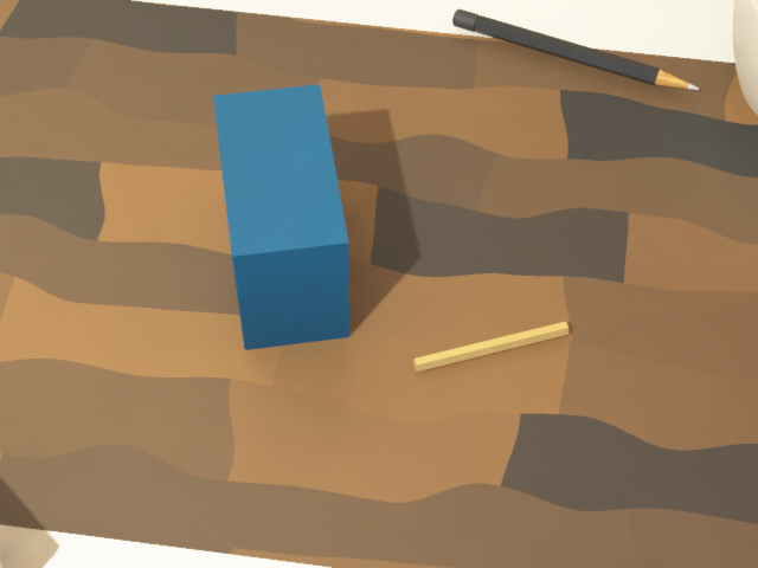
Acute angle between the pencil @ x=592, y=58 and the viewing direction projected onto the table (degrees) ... 69
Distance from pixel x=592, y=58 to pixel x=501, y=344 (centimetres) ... 15
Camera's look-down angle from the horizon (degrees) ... 55
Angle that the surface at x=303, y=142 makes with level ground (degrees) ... 0
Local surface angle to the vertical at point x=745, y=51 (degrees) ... 10
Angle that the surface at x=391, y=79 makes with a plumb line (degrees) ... 90
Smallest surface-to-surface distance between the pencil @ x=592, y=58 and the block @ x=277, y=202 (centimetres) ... 10
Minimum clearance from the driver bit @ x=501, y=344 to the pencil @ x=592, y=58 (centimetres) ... 13
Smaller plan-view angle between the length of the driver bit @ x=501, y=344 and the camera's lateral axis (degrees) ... 16
